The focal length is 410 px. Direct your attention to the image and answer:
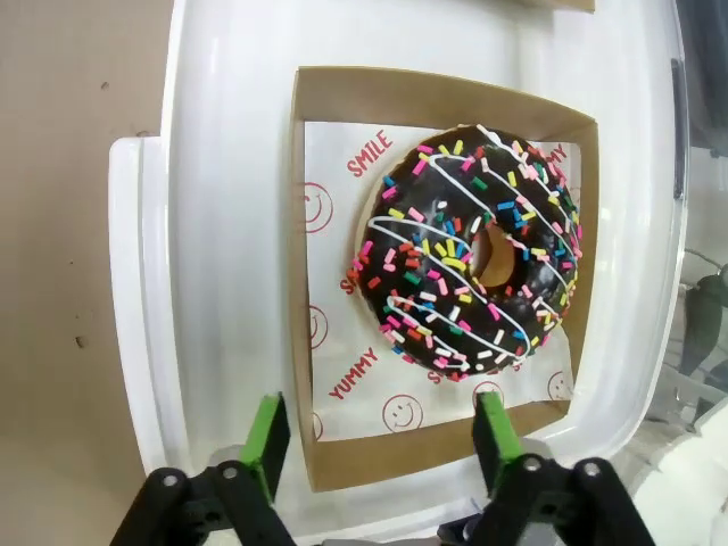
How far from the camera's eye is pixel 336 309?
155 millimetres

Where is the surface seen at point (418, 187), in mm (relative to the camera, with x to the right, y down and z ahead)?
(20, -32, 132)

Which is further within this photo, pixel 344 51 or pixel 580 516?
pixel 344 51

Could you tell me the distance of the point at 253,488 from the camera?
0.289 ft

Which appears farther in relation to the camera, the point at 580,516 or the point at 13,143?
the point at 13,143

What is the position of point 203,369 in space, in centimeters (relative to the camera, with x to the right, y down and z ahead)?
(-5.6, 3.0, 14.1)

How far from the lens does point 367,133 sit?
0.139 metres

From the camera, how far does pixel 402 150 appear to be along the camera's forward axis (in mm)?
144

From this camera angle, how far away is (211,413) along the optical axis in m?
0.146

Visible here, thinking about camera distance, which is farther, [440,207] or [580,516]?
[440,207]

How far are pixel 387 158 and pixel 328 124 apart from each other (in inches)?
0.97

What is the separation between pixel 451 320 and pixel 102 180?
0.132 meters

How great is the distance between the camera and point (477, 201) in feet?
0.442

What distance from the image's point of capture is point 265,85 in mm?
129

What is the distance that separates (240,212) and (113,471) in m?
0.129

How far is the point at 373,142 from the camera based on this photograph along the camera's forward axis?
0.141 meters

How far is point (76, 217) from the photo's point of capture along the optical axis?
0.412 ft

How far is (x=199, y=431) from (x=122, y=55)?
144mm

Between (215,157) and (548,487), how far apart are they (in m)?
0.136

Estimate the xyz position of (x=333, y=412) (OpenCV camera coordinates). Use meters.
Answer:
(-0.010, 0.052, 0.164)

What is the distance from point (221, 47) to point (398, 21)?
0.070 m
